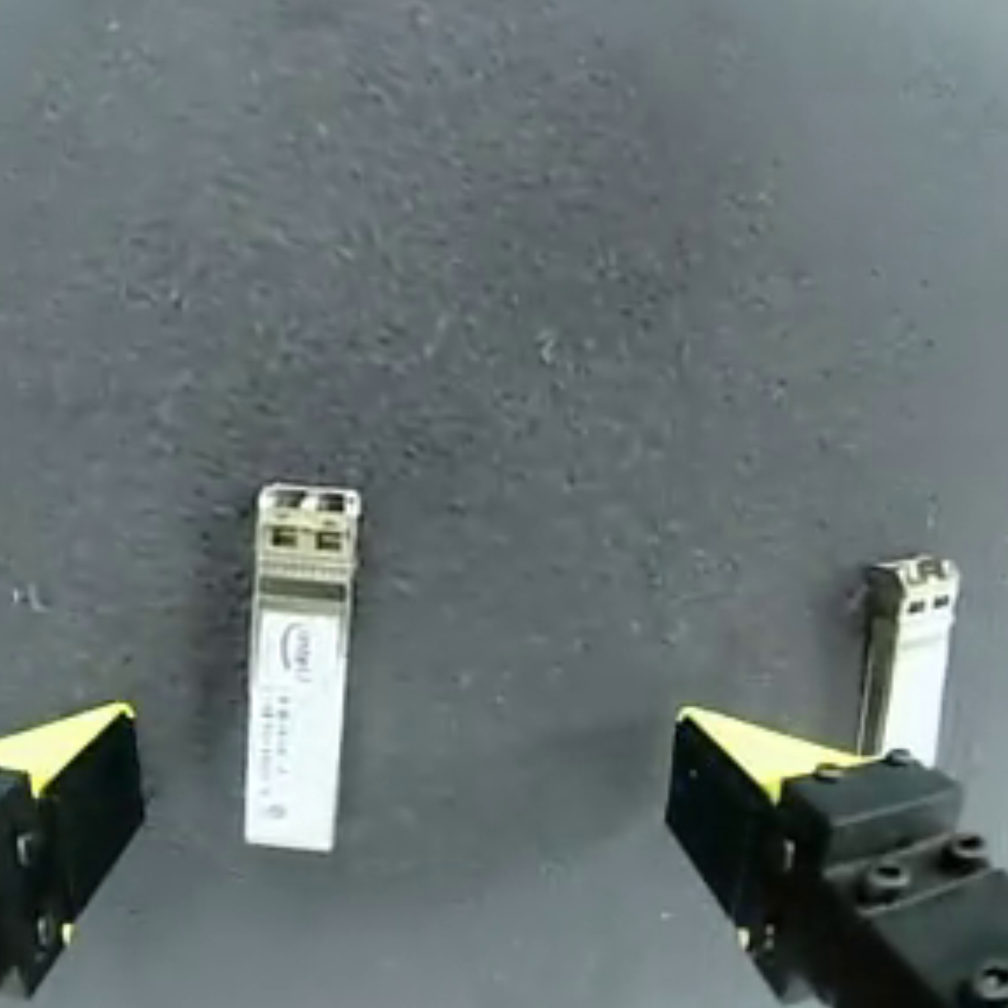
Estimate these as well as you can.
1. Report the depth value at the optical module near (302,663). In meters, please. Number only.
0.099
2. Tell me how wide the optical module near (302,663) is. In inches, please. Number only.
0.5
